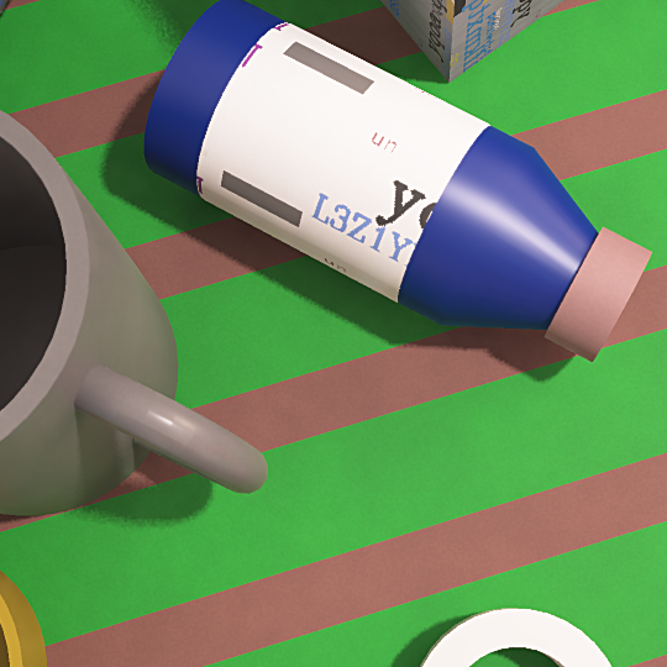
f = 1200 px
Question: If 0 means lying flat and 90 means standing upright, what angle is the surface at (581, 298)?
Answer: 26 degrees

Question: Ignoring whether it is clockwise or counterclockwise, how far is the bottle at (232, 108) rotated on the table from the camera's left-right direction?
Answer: 30 degrees

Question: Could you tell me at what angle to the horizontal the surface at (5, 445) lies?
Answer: 89 degrees

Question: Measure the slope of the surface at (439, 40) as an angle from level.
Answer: 90 degrees

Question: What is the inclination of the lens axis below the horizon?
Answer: 77 degrees

